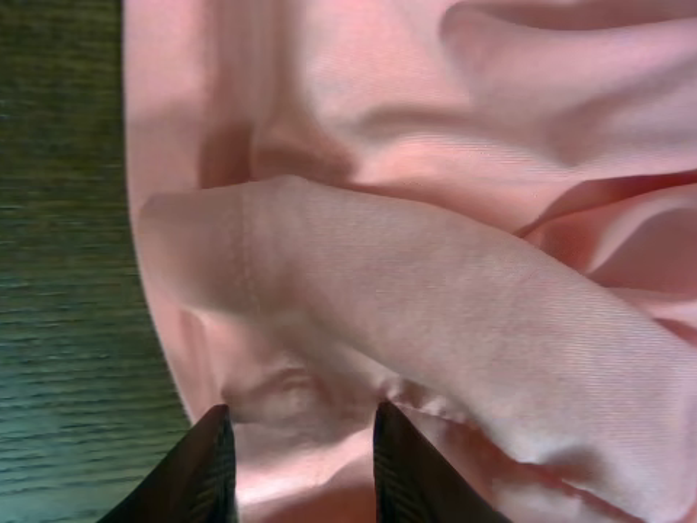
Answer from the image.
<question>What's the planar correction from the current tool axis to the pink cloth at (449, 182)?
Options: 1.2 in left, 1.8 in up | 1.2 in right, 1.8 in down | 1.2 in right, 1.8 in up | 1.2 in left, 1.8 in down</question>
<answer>1.2 in right, 1.8 in up</answer>
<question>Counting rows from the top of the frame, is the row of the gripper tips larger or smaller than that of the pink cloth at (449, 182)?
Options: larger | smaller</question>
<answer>larger</answer>
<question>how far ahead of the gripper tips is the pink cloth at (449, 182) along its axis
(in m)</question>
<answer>0.023 m</answer>
